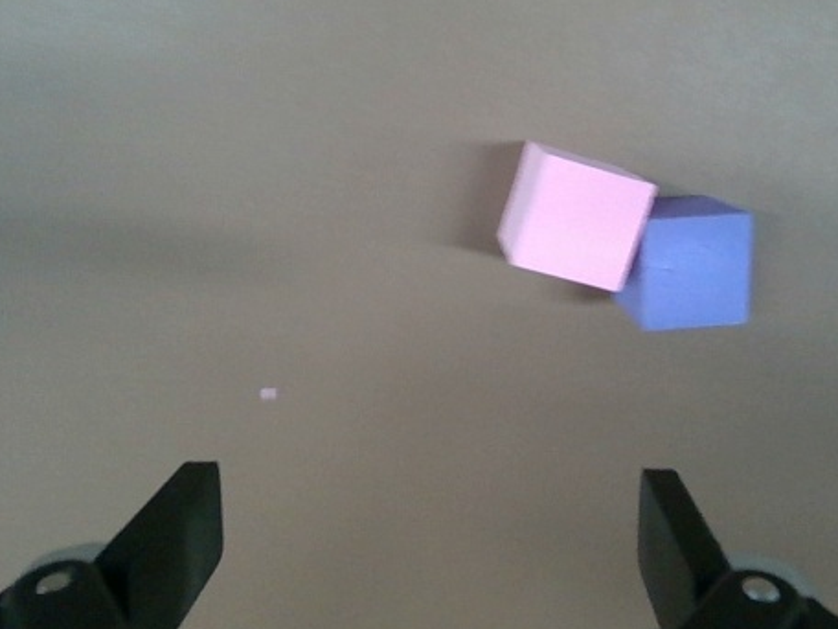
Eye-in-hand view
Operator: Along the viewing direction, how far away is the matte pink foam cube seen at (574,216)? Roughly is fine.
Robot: About 36 cm.
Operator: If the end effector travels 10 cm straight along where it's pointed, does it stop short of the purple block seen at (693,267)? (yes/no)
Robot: Yes.
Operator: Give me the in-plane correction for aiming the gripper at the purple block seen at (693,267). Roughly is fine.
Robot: 12 cm to the right, 3 cm up.
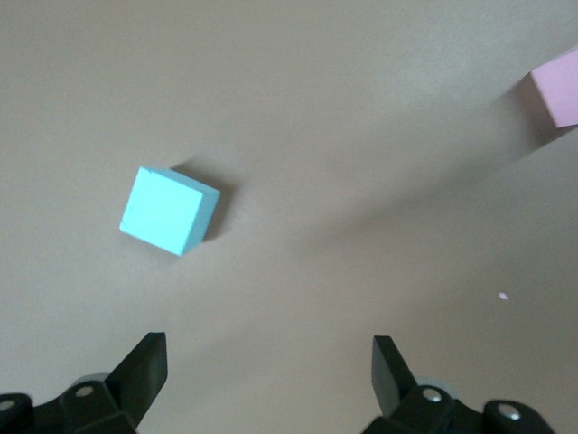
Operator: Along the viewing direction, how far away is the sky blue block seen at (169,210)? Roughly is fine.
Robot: About 28 cm.
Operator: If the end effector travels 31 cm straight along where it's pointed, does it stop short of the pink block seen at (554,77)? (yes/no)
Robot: No.
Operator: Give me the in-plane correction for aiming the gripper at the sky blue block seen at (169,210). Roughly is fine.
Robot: 9 cm to the left, 6 cm up.
